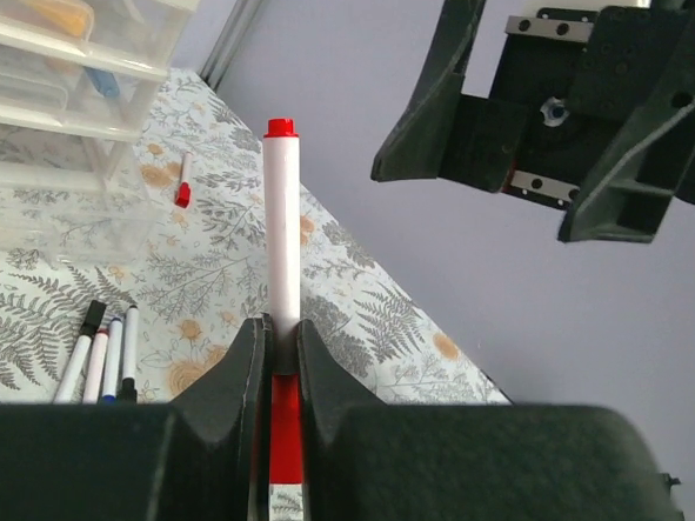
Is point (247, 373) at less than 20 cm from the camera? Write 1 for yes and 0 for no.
1

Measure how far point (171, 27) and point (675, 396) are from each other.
about 69 cm

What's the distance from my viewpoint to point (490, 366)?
about 74 cm

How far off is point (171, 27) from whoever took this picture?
about 40 cm

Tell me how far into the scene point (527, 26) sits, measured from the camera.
about 28 cm

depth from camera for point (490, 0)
about 64 cm

